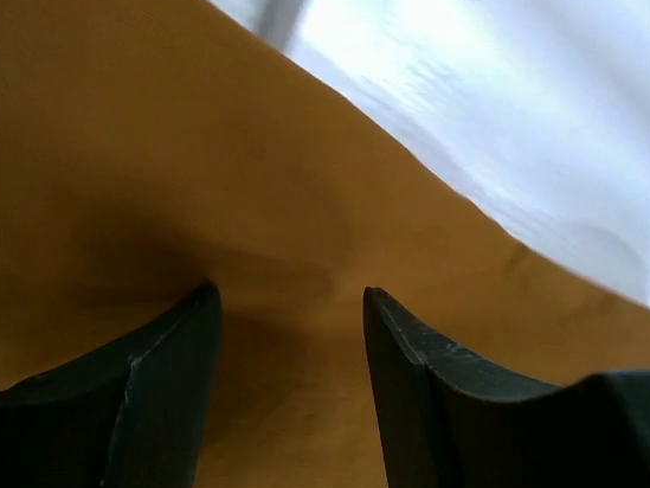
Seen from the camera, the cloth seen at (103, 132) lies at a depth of 12.2 cm.
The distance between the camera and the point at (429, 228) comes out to 18.4 cm.
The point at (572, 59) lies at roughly 20.4 cm from the camera.
